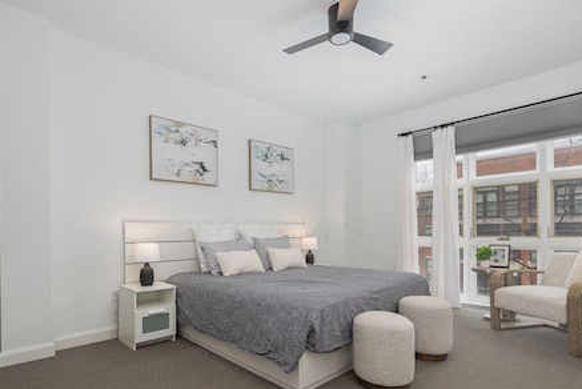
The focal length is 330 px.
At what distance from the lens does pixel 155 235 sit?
11.9 feet

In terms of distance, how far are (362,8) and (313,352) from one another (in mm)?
2736

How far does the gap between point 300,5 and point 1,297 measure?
3360 millimetres

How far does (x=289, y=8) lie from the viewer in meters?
2.94

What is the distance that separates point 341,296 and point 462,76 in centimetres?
329

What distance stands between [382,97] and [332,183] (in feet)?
5.15

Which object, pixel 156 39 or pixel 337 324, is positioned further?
pixel 156 39

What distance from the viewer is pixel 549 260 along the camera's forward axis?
4.05 metres

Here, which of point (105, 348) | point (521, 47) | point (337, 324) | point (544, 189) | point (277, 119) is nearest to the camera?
point (337, 324)

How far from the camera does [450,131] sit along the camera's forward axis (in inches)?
190

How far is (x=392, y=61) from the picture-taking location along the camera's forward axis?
388cm

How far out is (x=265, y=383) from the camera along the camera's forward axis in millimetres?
2272

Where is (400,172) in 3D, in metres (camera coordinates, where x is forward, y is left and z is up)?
(5.31, -1.67, 0.31)

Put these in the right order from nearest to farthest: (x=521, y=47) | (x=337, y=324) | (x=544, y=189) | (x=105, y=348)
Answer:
(x=337, y=324) → (x=105, y=348) → (x=521, y=47) → (x=544, y=189)

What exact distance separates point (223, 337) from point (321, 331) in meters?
0.93

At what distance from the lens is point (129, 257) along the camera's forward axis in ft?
11.0

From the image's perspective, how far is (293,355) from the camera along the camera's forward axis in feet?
6.72

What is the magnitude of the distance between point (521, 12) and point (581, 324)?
2651 mm

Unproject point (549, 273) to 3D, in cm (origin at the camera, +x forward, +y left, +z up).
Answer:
(366, -277, -87)

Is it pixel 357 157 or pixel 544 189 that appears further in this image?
pixel 357 157

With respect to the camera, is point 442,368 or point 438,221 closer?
point 442,368

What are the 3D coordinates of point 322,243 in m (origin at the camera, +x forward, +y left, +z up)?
(5.70, -0.53, -0.86)

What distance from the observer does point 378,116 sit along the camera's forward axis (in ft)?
18.8
